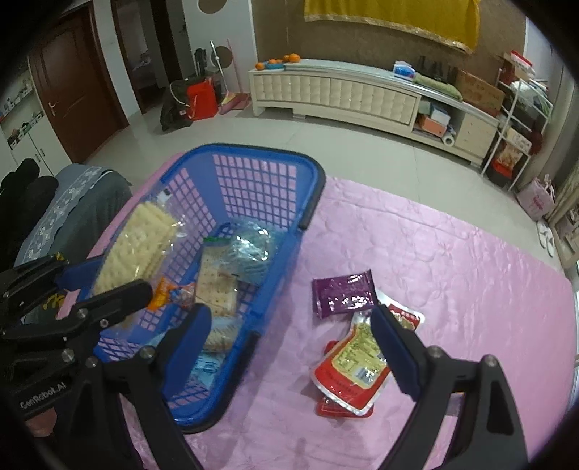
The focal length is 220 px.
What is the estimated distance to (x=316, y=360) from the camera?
216 millimetres

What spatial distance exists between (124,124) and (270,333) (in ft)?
9.252

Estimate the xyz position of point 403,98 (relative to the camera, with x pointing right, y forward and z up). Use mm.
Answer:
(659, 953, 856)

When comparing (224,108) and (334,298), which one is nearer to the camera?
(334,298)

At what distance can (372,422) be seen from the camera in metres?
0.169

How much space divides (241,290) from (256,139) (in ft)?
3.919

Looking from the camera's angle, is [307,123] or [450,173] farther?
[307,123]

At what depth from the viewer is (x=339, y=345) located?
0.693 feet

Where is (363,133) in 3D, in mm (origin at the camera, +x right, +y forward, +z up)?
(461, 1211, 701)

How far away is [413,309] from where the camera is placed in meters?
0.237

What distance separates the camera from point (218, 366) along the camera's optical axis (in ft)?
0.559

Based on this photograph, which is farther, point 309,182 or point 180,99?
point 180,99

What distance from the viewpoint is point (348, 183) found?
1.169 ft

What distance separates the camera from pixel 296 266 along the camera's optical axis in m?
0.279

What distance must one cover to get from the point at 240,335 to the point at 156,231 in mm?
78

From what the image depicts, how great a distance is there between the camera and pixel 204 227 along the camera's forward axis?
0.299m

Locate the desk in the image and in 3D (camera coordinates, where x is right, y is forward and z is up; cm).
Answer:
(452, 260), at (24.4, 26.8, -2.3)

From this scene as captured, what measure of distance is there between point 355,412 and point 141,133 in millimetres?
2386
